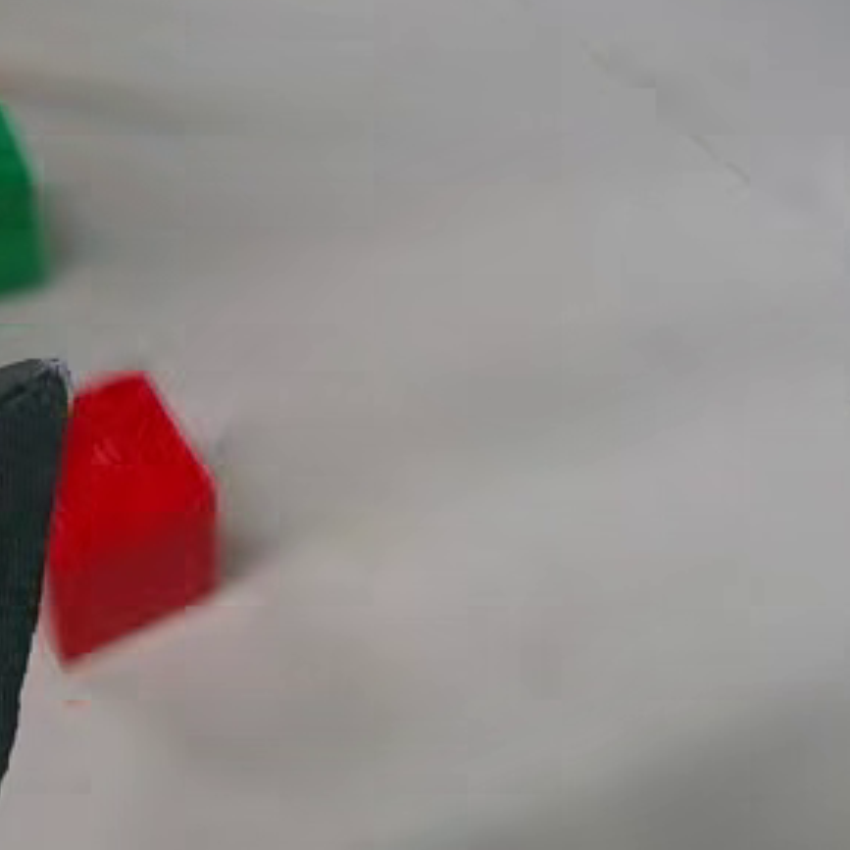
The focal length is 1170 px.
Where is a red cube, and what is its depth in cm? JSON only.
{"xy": [127, 510], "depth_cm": 18.1}
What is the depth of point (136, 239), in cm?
28.1
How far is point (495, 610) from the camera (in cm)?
21.8
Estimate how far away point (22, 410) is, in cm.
9.0
